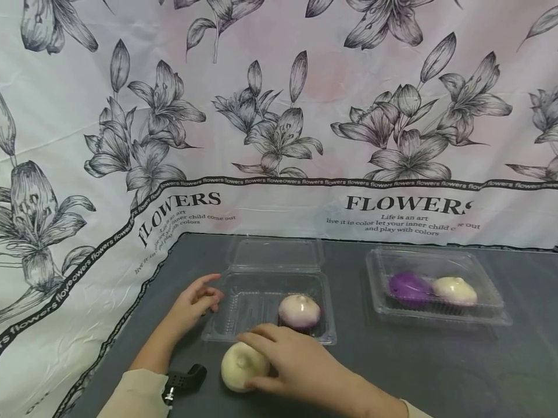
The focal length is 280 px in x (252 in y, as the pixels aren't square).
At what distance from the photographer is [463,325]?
1.784 feet

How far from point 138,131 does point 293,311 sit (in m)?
0.49

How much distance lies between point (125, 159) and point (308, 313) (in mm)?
456

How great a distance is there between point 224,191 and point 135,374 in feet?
1.49

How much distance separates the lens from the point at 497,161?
0.63 meters

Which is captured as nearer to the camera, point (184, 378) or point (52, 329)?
point (52, 329)

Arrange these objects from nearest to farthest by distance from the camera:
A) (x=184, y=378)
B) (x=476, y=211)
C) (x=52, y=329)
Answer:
(x=52, y=329), (x=184, y=378), (x=476, y=211)

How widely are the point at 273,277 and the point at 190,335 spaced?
0.680 ft

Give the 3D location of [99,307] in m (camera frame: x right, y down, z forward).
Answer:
(-0.295, 0.179, 0.456)

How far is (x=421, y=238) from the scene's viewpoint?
2.429ft

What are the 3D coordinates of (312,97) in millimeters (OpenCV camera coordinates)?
(70, -254, 582)

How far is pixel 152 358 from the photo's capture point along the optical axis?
0.44m

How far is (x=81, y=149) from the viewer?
1.279 feet

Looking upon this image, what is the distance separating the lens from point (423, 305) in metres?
0.58

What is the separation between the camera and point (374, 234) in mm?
751

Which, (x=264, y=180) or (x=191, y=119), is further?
(x=264, y=180)

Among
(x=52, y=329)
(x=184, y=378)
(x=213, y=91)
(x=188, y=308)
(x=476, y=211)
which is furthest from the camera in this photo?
(x=476, y=211)

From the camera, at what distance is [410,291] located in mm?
566

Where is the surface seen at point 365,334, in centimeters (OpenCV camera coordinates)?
(16.1, 26.0, 53.0)

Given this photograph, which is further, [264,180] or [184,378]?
[264,180]

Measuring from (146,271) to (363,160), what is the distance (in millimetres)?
556

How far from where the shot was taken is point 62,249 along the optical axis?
14.46 inches

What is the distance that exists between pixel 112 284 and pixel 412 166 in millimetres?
665
